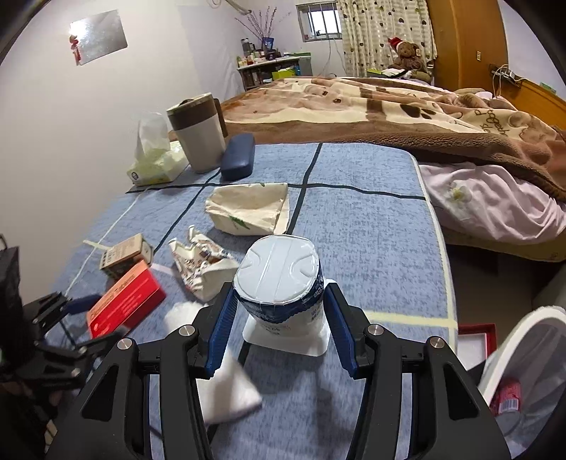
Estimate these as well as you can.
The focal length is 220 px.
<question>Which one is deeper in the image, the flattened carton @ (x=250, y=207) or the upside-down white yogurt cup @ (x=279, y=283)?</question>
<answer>The flattened carton</answer>
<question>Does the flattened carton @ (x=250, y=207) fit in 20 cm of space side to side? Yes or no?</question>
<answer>Yes</answer>
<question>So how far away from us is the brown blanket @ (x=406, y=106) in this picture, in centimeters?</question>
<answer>Approximately 60.5 cm</answer>
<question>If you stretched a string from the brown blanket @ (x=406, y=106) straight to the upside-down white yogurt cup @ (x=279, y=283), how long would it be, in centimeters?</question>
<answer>Approximately 86.2 cm</answer>
